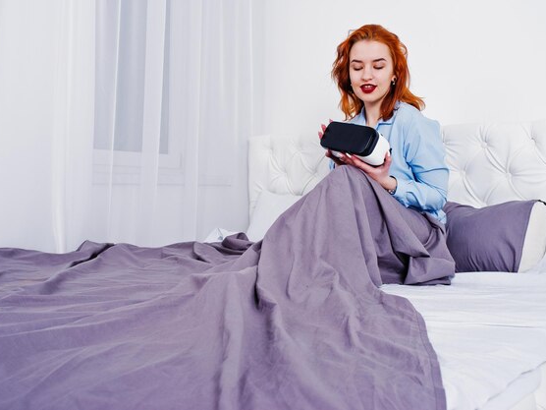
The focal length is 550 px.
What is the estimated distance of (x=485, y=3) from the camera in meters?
2.04

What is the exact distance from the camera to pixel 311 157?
2.37 metres

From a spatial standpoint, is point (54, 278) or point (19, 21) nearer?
point (54, 278)

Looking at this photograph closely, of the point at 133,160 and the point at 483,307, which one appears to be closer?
the point at 483,307

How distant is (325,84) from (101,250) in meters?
1.38

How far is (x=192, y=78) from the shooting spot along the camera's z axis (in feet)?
7.55

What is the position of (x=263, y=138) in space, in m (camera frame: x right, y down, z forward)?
(-0.04, -0.31, 2.53)

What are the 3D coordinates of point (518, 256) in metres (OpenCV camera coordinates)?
(0.67, 0.14, 1.48)

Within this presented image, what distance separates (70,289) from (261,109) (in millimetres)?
1760

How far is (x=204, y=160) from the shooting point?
2.44 m

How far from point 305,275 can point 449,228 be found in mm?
691

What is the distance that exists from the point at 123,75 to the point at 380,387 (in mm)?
1755

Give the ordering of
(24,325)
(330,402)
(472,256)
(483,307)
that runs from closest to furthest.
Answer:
1. (330,402)
2. (24,325)
3. (483,307)
4. (472,256)

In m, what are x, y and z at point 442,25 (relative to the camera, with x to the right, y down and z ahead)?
(0.67, -0.71, 2.16)

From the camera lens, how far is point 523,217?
4.91 feet

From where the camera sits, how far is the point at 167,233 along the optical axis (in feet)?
7.39

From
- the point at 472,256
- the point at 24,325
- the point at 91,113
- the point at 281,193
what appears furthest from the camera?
the point at 281,193

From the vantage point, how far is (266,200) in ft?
7.75

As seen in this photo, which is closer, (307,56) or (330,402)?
(330,402)

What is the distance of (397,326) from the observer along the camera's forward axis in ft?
2.95

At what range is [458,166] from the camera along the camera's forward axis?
1.95 meters

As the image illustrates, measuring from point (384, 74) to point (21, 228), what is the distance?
1.30 m

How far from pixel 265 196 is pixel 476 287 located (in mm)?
1201
